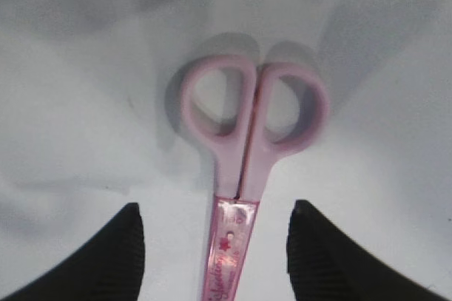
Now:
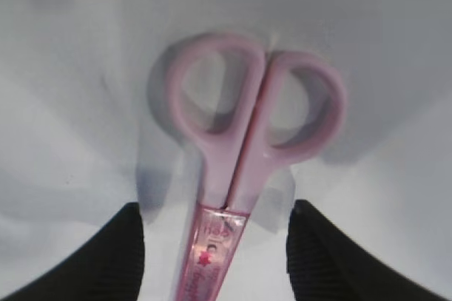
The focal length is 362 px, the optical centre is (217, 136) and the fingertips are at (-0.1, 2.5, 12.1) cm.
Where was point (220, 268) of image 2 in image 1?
[239, 252]
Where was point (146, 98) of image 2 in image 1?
[164, 110]
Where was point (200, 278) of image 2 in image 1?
[223, 262]
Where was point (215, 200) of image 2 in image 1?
[229, 192]
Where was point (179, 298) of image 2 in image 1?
[206, 281]
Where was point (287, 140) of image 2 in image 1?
[283, 136]
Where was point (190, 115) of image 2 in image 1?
[201, 122]
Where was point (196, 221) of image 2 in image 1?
[214, 211]
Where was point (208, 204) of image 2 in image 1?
[223, 196]
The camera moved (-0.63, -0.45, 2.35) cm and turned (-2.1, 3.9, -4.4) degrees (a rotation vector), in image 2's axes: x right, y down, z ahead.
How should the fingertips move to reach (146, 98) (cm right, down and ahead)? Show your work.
Match in image 1: (164, 110)
Lens distortion: small
Without the rotation = (164, 110) rotated by (2.1, -3.9, 4.4) degrees = (141, 91)
Parallax in y = 91 - 98 = -7 px, too small to triangulate
Depth by eye: about 10.7 cm
Right of the camera = (x - centre x) * depth / focal length = (146 - 217) * 10.7 / 362 = -2.1 cm
Down from the camera = (y - centre y) * depth / focal length = (98 - 136) * 10.7 / 362 = -1.1 cm
Offset = (right, down, depth) - fingertips = (-2.1, -1.1, 10.7) - (-0.1, 2.5, 12.1) = (-2.0, -3.6, -1.4) cm
Would closing now pinch that exact spot? no
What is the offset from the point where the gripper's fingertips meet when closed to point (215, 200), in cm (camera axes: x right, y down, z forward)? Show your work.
Match in image 1: (229, 192)
Lens distortion: small
Without the rotation = (229, 192) rotated by (2.1, -3.9, 4.4) degrees = (201, 178)
Parallax in y = 178 - 200 = -22 px
Pixels from centre = 178 - 136 = 42 px
Depth = (focal length * move down - pixels from centre * move ahead) / parallax = (362 * (-0.45) - 42 * 2.35) / (-22) = (-162.9 - 98.7) / (-22) = -261.6 / (-22) = 11.9 cm
Right of the camera = (x - centre x) * depth / focal length = (215 - 217) * 11.9 / 362 = -0.1 cm
Down from the camera = (y - centre y) * depth / focal length = (200 - 136) * 11.9 / 362 = 2.1 cm
Offset = (right, down, depth) - fingertips = (-0.1, 2.1, 11.9) - (-0.1, 2.5, 12.1) = (0.0, -0.4, -0.2) cm
Would closing now pinch that exact spot? yes
